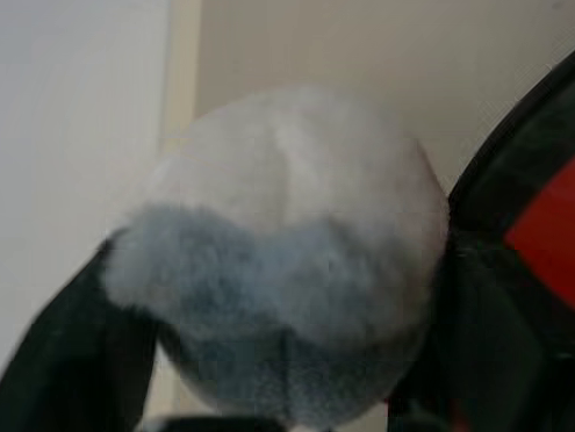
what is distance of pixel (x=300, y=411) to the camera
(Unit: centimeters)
Approximately 7.8 cm.
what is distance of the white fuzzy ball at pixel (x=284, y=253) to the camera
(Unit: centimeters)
Approximately 6.8 cm.
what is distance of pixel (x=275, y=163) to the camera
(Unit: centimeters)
Approximately 7.3 cm.
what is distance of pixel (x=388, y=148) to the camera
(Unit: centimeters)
Approximately 8.0 cm.
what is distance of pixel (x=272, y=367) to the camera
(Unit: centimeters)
Approximately 7.6 cm.
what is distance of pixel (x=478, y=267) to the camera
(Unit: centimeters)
Approximately 7.6 cm.
